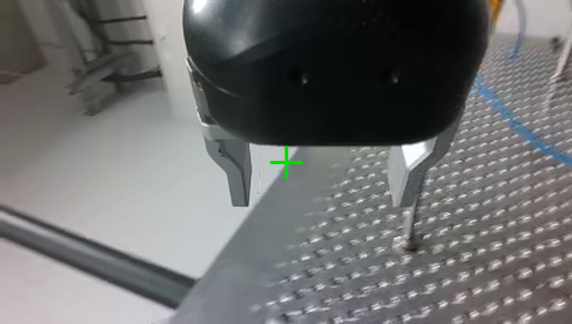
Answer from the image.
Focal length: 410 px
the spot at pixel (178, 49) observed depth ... 1.59 m.
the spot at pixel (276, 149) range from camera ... 1.62 m.
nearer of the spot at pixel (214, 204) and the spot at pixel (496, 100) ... The spot at pixel (496, 100).
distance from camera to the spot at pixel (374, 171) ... 0.40 m.
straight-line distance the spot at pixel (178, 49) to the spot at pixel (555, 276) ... 1.54 m.
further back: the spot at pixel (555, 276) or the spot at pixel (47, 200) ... The spot at pixel (47, 200).
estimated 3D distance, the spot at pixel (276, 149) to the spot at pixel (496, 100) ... 1.16 m.
